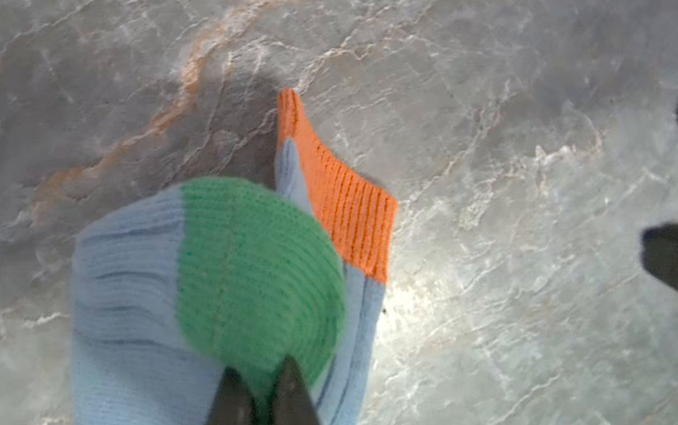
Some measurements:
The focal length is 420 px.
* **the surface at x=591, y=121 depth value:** 0.223 meters
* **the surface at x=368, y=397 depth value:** 0.200 meters
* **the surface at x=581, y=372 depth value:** 0.236 meters
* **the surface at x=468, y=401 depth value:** 0.217 meters
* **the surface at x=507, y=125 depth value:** 0.208 meters
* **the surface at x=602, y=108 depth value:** 0.224 meters
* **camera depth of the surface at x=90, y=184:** 0.148 meters
